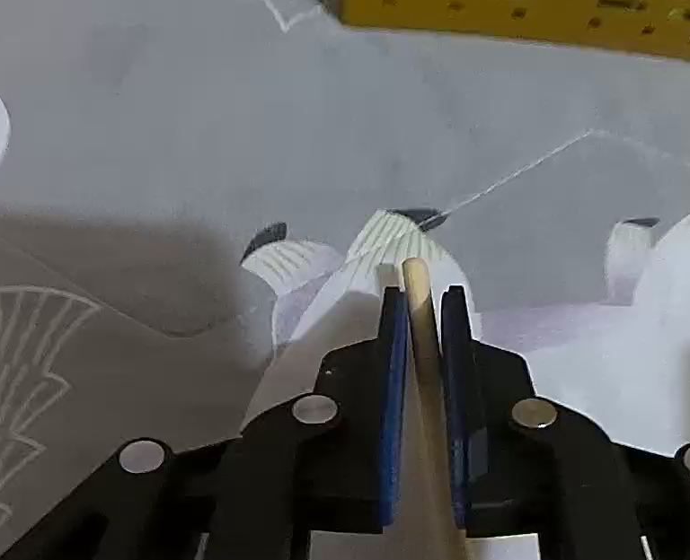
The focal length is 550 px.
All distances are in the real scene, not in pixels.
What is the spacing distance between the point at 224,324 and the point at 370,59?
9.6 centimetres

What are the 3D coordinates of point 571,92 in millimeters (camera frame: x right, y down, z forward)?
(75, -61, 166)

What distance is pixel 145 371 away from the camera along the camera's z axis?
132 mm

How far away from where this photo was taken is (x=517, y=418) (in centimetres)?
7.4

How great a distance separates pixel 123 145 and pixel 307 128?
5.7cm

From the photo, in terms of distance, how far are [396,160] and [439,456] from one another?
83 mm

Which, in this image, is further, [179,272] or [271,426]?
[179,272]

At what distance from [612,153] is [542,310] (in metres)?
0.060

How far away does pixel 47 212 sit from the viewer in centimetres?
14.7

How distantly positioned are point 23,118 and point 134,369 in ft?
0.312

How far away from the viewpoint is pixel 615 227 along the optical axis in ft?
0.482

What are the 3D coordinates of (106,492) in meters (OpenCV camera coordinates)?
(-0.031, 0.028, 0.063)

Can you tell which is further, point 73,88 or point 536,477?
point 73,88

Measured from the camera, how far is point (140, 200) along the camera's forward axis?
150mm

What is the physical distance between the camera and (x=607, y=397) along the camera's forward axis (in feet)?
0.421

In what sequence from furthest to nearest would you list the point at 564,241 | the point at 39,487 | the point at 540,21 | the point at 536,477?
1. the point at 540,21
2. the point at 564,241
3. the point at 39,487
4. the point at 536,477

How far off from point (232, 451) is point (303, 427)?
11 millimetres

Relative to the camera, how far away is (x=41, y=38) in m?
0.172

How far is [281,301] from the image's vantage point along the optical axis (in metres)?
0.140

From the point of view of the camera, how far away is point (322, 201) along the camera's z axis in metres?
0.151

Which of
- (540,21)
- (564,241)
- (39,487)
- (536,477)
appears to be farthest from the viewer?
(540,21)

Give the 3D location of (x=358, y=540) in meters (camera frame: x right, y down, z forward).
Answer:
(0.001, 0.060, 0.118)

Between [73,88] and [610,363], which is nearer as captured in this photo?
[610,363]
